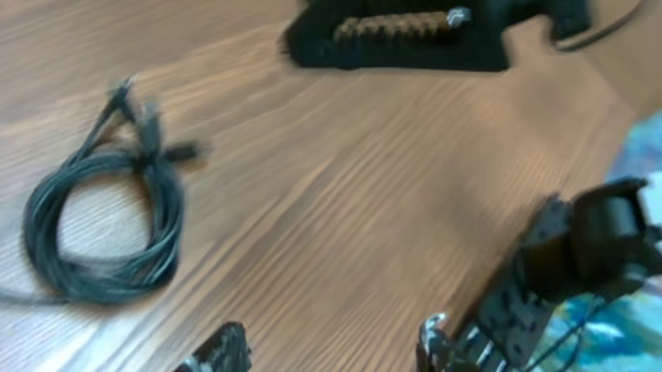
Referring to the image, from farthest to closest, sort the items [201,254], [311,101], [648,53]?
[648,53], [311,101], [201,254]

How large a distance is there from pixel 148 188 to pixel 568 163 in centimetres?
58.3

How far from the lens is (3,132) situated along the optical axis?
1.153ft

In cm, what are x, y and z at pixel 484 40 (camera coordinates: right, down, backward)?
(5.2, -4.9, -16.0)

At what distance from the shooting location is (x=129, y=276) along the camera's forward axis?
0.334m

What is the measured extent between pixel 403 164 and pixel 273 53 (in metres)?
0.187

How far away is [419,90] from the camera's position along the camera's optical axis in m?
0.601

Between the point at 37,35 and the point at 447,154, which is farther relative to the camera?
the point at 447,154

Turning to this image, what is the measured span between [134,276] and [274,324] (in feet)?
0.372

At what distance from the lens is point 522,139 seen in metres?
0.658

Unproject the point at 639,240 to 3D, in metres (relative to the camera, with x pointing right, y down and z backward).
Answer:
(0.241, 0.043, -0.366)

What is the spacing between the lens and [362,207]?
0.475 metres

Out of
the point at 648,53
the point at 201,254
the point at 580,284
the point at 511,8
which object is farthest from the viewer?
the point at 648,53

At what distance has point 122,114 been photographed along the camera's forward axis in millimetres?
400

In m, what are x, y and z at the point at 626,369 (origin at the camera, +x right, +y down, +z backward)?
(0.735, 0.458, -1.169)

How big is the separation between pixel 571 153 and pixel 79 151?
647mm

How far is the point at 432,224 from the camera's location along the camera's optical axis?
0.508 meters

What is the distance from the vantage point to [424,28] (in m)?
0.172

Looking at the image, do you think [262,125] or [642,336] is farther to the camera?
[642,336]

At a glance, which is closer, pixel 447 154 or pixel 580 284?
pixel 580 284

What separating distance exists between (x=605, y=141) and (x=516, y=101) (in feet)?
0.657

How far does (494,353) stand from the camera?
439 mm

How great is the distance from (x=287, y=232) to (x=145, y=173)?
0.128m
